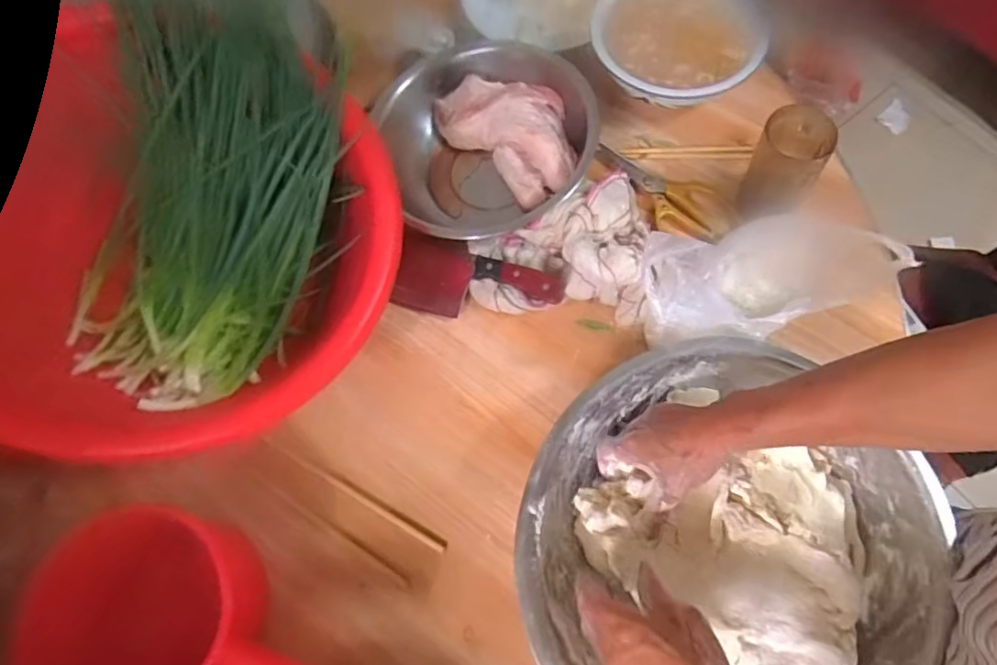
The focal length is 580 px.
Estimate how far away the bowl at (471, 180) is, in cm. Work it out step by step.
Opposite edges: (371, 116), (599, 116)
Physical size ≈ 28.4 cm
Size in the image = 599 − 371 = 228 px
Distance from the camera = focal length × physical size ÷ size in the image = 580 × 28.4 ÷ 228 = 72.2 cm
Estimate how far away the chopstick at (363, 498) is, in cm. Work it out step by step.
Opposite edges: (298, 461), (445, 550)
Physical size ≈ 18.6 cm
Size in the image = √((445 − 298)² + (550 − 461)²) = 172 px
Distance from the camera = focal length × physical size ÷ size in the image = 580 × 18.6 ÷ 172 = 62.7 cm
